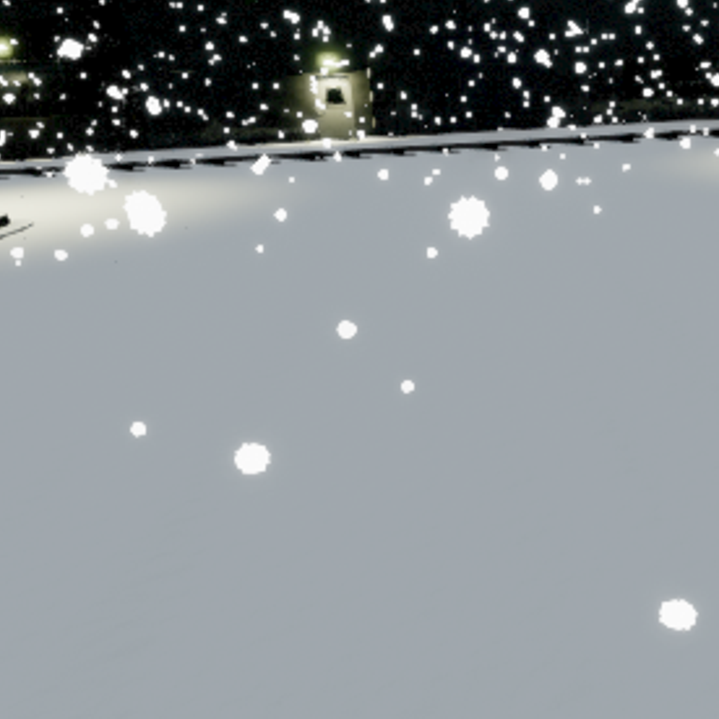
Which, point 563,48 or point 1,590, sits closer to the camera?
point 1,590

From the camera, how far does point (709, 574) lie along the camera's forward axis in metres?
3.82

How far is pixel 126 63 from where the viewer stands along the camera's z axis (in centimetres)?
3971

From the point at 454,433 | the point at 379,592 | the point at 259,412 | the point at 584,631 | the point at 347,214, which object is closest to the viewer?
the point at 584,631

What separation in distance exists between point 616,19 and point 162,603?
3453 centimetres

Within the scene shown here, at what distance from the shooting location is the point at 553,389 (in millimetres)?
6503

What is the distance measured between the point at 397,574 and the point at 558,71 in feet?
110

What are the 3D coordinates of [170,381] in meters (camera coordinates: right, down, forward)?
(-1.57, 0.21, 7.83)

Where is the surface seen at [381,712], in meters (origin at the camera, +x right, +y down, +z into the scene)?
(0.10, 1.41, 3.33)

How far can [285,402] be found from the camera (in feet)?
22.8

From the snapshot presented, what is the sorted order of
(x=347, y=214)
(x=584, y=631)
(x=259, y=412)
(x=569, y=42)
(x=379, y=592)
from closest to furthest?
(x=584, y=631) < (x=379, y=592) < (x=259, y=412) < (x=347, y=214) < (x=569, y=42)

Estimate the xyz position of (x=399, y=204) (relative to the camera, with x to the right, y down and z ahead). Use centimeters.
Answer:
(94, -318, 1749)

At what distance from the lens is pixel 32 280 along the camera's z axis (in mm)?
12986

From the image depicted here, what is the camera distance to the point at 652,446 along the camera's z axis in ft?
17.3

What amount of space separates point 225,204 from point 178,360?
11812 mm

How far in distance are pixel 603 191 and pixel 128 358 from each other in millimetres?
11637

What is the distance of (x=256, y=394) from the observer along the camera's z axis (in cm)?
721

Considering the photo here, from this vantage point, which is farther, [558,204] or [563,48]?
[563,48]

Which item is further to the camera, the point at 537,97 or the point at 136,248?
the point at 537,97

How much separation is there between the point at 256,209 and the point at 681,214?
890 centimetres

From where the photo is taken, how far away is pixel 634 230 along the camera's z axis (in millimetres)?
12622

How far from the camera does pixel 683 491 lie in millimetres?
4639

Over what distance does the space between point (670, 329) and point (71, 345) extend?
6090mm
